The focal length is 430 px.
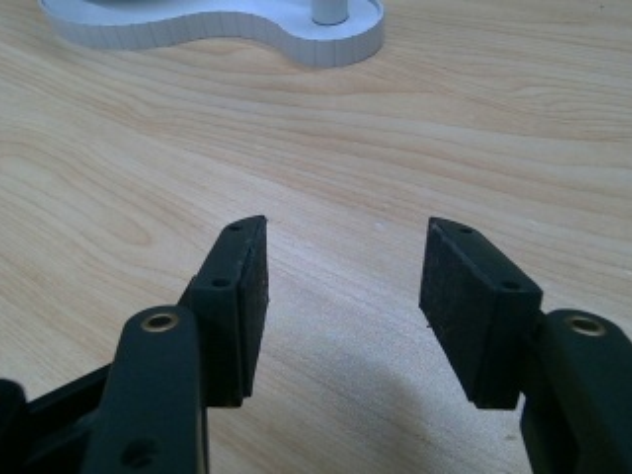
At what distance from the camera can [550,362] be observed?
6.6 centimetres

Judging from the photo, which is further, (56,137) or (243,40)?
(243,40)

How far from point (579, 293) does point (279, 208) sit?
108mm

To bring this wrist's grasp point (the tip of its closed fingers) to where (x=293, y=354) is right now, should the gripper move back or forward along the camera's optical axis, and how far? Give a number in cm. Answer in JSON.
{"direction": "forward", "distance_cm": 1.9}

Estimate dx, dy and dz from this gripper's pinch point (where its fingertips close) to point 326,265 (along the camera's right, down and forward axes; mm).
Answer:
(-4, 4, 38)

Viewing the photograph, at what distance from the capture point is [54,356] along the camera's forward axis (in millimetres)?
136

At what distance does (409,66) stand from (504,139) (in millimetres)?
68

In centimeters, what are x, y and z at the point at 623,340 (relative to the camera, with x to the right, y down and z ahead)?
(4.7, 1.6, 6.6)

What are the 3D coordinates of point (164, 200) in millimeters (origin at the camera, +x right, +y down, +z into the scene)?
(-62, -15, 176)

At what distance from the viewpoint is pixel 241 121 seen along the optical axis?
0.204 meters

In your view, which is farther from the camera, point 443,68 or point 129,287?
point 443,68

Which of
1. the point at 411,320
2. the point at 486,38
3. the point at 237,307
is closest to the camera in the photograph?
the point at 237,307

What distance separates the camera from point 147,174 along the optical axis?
0.609 feet

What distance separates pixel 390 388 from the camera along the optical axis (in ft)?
0.406

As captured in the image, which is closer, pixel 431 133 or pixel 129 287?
pixel 129 287

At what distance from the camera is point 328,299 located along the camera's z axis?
143 millimetres

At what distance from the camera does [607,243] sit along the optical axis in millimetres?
149

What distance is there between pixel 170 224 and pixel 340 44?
5.00 inches

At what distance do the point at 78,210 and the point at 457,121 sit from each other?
0.550 ft

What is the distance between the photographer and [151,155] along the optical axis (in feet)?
0.635

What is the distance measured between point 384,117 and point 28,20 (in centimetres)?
26.0

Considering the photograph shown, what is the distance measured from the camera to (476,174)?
17.3 centimetres

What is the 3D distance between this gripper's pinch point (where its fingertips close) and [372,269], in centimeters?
3.9

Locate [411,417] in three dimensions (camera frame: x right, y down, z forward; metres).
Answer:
(0.026, 0.050, 0.119)

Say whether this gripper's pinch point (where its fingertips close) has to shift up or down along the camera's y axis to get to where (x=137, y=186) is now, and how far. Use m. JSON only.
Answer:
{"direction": "up", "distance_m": 0.028}

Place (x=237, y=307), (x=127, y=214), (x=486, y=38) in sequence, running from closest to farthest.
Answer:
(x=237, y=307)
(x=127, y=214)
(x=486, y=38)

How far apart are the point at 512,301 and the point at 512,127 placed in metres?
0.142
